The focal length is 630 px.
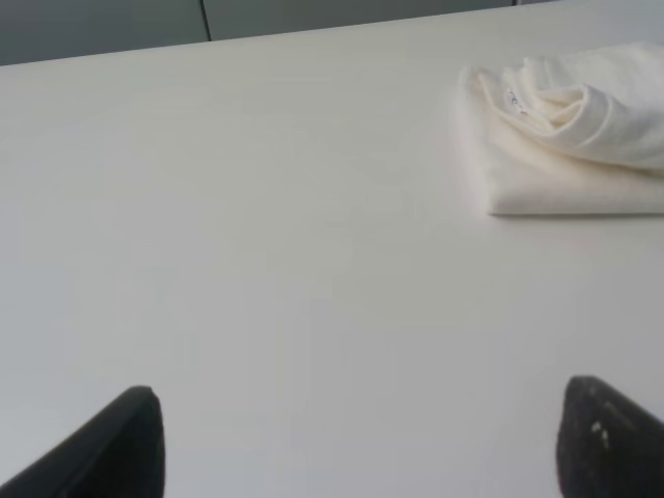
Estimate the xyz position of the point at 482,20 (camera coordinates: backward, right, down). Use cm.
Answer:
(-66.8, 16.0, -23.7)

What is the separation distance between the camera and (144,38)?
0.756 m

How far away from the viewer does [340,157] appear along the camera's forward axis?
0.541 metres

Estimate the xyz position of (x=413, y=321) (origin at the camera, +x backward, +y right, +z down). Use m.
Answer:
(-0.435, 0.057, 0.052)

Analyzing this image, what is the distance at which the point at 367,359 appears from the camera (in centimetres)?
41.7

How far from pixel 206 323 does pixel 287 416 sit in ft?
0.298

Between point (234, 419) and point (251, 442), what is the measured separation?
0.061 feet

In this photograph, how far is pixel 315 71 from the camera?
620 millimetres

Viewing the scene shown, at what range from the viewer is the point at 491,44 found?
25.19 inches

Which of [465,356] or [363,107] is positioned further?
[363,107]

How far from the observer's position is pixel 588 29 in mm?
652

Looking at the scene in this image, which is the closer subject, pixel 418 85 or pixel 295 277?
pixel 295 277

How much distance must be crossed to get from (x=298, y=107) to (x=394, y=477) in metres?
0.347

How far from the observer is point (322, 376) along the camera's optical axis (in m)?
0.410

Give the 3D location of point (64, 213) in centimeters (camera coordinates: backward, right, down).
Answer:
(-50.6, -21.1, -2.6)

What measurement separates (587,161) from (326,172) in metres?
0.205

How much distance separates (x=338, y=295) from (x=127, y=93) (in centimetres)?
30.8

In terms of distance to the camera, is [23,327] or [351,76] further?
[351,76]

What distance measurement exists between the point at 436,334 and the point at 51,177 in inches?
13.49

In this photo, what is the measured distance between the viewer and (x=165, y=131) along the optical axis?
1.862ft

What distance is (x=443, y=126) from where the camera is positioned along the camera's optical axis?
0.563m
